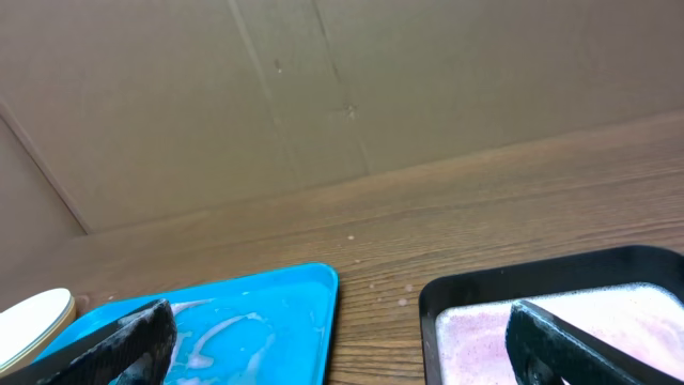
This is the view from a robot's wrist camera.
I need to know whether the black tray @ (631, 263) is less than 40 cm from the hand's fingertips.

Yes.

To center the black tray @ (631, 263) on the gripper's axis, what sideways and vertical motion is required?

Right 22.4 cm / down 9.0 cm.

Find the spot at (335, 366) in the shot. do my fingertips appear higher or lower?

Higher.

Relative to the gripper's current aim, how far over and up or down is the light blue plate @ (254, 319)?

Left 9.7 cm / down 22.5 cm.

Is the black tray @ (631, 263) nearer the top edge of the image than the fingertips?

Yes.

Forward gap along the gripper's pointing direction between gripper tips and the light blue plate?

22.5 cm.

